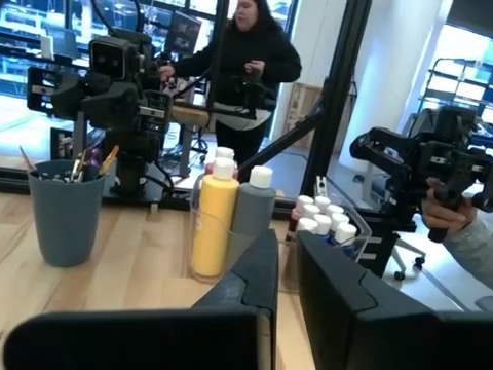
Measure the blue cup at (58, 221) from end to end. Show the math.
Actual size ~ 13.7 cm
Edges: (49, 264), (71, 160)
Size in the image = sqrt((71 - 49)**2 + (264 - 160)**2) = 106 px
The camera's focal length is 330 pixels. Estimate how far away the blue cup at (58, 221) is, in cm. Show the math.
Depth = focal length * actual size / size in the image = 330 * 13.7 / 106 = 42.7 cm
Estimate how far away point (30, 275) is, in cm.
40.1
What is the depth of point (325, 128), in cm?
64.1
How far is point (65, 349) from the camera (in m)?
0.04
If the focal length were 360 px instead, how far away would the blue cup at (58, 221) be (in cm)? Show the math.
Depth = focal length * actual size / size in the image = 360 * 13.7 / 106 = 46.5 cm
